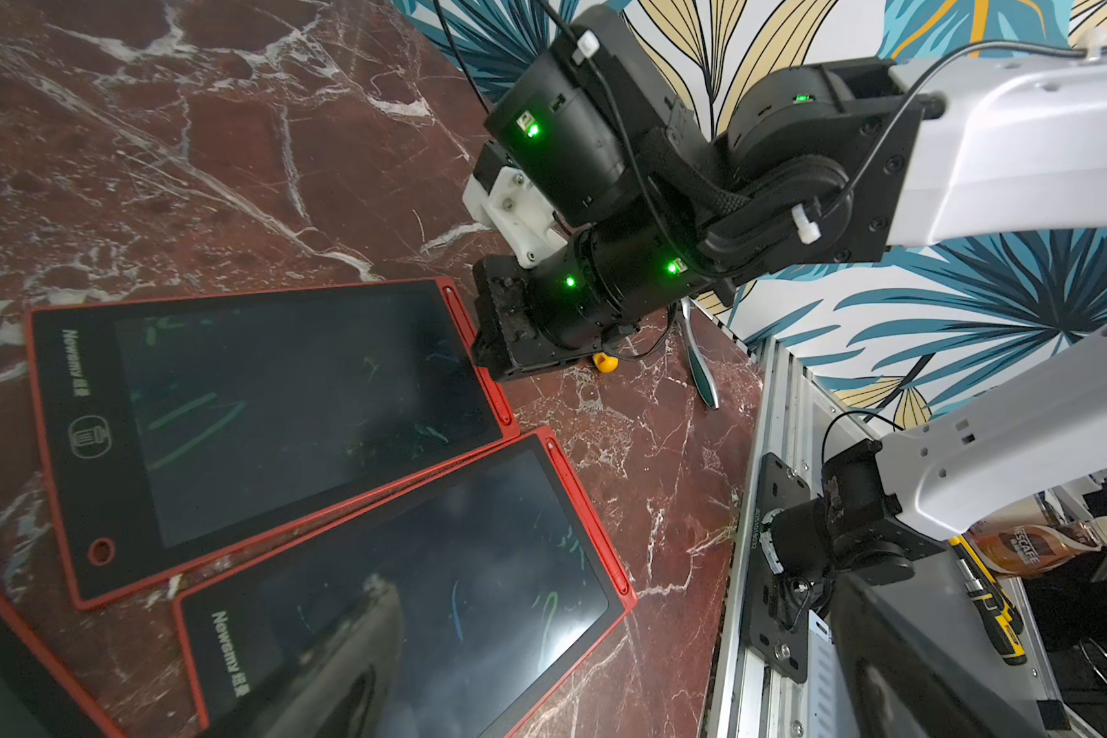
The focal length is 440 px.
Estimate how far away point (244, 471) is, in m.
0.233
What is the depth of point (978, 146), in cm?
15.7
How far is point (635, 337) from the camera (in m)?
0.485
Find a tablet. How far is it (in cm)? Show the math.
Position in the image: (230, 416)
Opposite edges: (211, 297), (299, 523)
Size in pixels = √((299 - 211)² + (523 - 297)²) = 243 px
Real size ≈ 14.1 cm
Distance from the camera = focal length × real size / size in pixels = 440 × 14.1 / 243 = 25.5 cm
